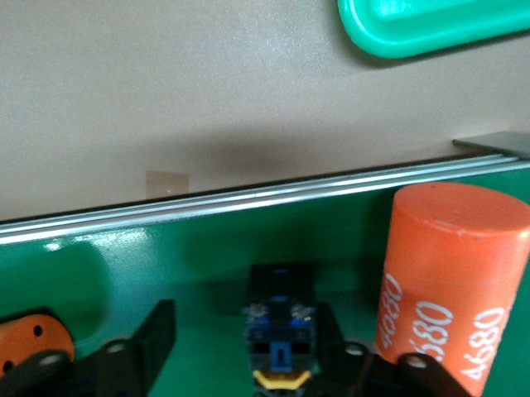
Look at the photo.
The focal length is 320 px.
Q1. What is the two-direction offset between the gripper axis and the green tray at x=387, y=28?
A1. 76 mm right, 151 mm up.

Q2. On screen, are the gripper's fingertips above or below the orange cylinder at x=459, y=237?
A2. Below.

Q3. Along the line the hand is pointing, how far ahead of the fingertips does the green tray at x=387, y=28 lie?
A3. About 26 mm.

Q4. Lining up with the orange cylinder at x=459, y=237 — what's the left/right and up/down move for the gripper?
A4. 73 mm right, 54 mm up.

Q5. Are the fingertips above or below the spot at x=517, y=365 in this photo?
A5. Above.

